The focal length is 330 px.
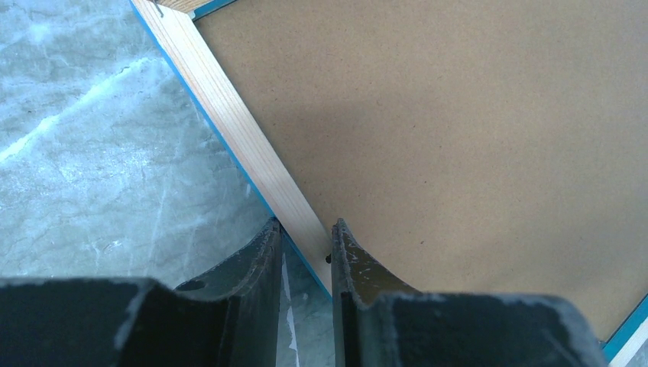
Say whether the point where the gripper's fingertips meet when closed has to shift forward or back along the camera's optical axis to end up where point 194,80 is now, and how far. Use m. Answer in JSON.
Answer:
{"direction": "back", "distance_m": 0.022}

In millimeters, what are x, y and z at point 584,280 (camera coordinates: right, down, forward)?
(178, 65, 223)

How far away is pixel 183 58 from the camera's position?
126mm

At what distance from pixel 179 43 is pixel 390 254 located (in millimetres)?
136

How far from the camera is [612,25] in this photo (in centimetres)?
21.6

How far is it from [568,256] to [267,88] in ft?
0.723

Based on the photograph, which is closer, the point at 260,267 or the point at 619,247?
the point at 260,267

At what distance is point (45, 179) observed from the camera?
0.413 ft

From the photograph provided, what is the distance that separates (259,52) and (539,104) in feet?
0.561

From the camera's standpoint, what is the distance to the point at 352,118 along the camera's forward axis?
159 millimetres

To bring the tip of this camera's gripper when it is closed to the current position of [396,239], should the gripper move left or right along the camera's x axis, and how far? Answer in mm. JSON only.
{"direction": "right", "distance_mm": 44}

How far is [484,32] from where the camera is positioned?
18.2 cm

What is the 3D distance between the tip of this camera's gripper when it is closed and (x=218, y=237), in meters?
0.042

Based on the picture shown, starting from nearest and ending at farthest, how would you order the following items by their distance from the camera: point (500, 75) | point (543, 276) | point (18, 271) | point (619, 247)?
point (18, 271), point (500, 75), point (543, 276), point (619, 247)

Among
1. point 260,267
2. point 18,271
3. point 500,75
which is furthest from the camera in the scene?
point 500,75

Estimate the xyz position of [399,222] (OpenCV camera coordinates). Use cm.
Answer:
(4.0, 1.9, 17.2)

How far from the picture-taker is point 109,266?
0.135 m

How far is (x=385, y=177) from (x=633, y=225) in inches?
8.26

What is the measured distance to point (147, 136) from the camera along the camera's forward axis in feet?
0.450

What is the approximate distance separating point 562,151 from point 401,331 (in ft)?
0.767

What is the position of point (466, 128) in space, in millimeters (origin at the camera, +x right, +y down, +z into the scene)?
(80, -32, 183)

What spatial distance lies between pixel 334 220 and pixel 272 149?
1.85 inches

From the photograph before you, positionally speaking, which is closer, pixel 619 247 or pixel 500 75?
pixel 500 75

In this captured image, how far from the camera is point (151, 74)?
0.447ft

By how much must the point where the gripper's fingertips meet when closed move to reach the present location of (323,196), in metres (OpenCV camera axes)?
(0.006, -0.012, 0.008)

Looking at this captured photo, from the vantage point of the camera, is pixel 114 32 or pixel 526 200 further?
pixel 526 200

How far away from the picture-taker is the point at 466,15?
17.8cm
